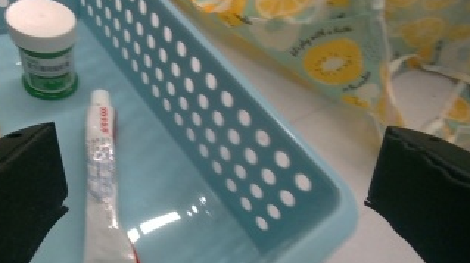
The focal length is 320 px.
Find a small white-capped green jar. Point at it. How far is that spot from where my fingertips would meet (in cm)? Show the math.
Where the fingertips would meet: at (210, 152), depth ≈ 10.8 cm
Small white-capped green jar: at (40, 19), depth ≈ 19.5 cm
Forward = object depth − fingertip depth = 19.5 − 10.8 = 8.7 cm
Right of the fingertips ≈ -10.0 cm
Down from the fingertips ≈ -8.6 cm
Straight-line distance = √(forward² + right² + down²) = √(8.7² + (-10.0)² + (-8.6)²) = 15.8 cm
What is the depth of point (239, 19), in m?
0.276
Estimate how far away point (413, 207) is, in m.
0.073
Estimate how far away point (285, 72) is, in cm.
31.0
